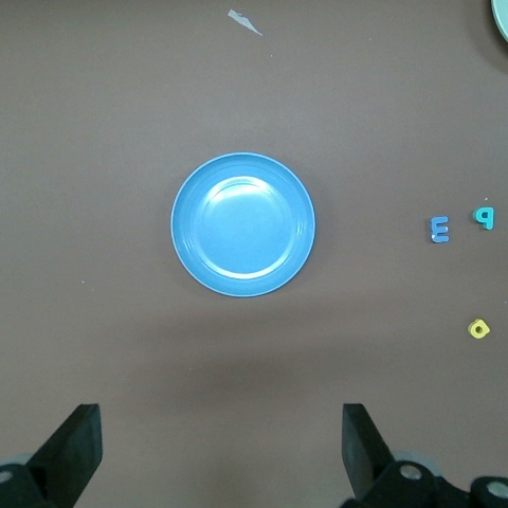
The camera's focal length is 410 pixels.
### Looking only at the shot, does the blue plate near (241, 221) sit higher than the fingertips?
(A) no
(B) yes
(B) yes

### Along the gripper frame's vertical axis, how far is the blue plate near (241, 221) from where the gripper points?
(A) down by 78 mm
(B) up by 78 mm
(B) up by 78 mm

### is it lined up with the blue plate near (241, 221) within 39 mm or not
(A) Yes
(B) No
(B) No

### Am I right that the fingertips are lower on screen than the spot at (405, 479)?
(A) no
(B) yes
(A) no

